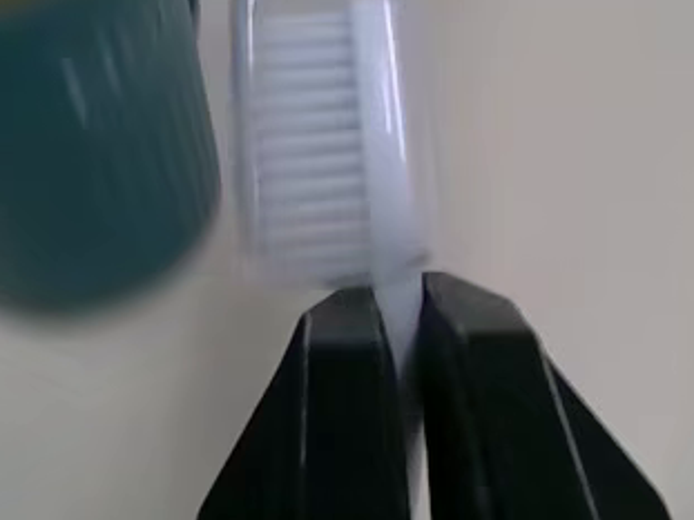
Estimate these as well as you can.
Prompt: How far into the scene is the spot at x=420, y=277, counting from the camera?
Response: Approximately 97 mm.

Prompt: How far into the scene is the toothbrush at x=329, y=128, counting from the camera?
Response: Approximately 101 mm.

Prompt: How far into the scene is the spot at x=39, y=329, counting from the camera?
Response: Approximately 211 mm.

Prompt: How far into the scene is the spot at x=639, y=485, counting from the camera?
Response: Approximately 66 mm.

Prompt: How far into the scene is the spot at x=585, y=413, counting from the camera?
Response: Approximately 71 mm.

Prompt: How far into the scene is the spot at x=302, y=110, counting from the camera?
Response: Approximately 102 mm.

